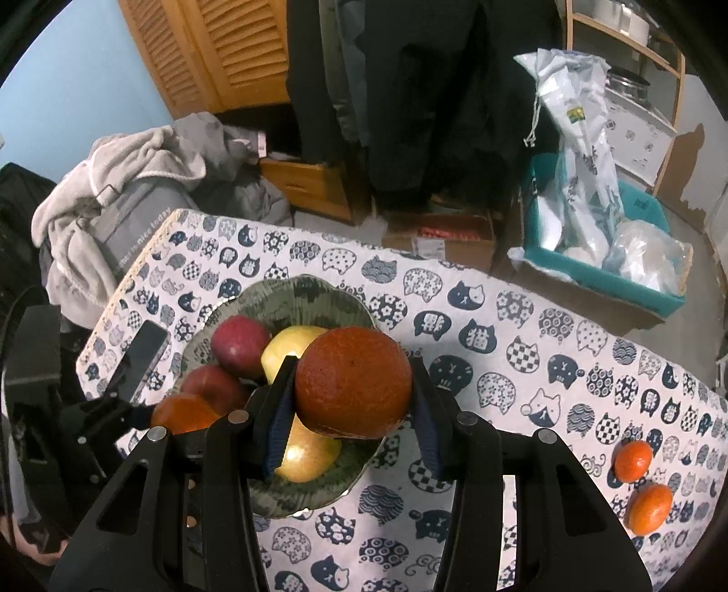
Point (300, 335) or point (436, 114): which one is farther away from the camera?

When point (300, 335) and point (436, 114) are compared by camera distance, the farther is point (436, 114).

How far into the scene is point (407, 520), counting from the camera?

Relative to the camera, point (407, 520) sits at a depth of 173 millimetres.

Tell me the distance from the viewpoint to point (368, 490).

The camera depth at point (368, 490) is 200 millimetres.

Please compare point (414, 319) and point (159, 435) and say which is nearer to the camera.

Depth-wise, of point (414, 319) and point (159, 435), the nearer is point (159, 435).

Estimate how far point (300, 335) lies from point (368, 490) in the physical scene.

In the real scene, point (368, 490) and point (300, 335) are separated by 153 millimetres, point to point.

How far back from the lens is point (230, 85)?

From where the picture was taken, point (230, 85) is about 566 millimetres away.

